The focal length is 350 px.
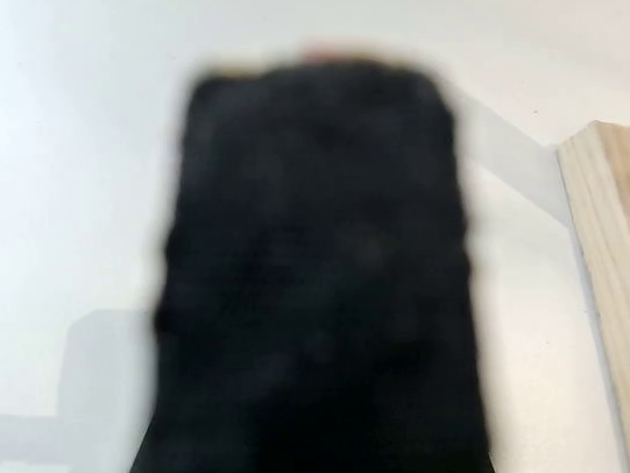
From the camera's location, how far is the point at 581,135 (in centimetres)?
18.7

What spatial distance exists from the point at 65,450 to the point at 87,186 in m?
0.104

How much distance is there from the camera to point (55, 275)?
0.138m

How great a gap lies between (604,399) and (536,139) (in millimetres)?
130

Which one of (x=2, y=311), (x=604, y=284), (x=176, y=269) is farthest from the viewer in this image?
(x=604, y=284)

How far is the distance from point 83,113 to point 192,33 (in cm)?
7.3

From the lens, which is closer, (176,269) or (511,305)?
(176,269)

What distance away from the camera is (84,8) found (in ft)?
0.652

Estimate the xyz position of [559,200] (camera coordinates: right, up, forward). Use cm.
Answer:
(12.2, 1.8, 17.9)

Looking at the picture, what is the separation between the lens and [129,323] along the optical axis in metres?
0.134

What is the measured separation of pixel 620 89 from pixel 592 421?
0.638 ft

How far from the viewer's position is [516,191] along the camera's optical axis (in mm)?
178

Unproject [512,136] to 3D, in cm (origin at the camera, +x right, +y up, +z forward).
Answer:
(10.6, 5.3, 19.3)

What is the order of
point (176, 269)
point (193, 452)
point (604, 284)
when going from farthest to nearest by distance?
point (604, 284), point (176, 269), point (193, 452)

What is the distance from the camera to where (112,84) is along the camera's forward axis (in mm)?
182

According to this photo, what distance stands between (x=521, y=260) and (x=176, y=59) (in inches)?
7.82

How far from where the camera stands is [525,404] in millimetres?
135

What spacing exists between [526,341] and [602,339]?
36 mm

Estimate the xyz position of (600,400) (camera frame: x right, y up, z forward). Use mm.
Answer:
(115, -66, 138)

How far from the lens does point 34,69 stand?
0.180 m

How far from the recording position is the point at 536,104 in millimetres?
204

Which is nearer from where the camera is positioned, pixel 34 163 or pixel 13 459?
pixel 13 459

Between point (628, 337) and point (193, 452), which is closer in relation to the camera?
point (193, 452)
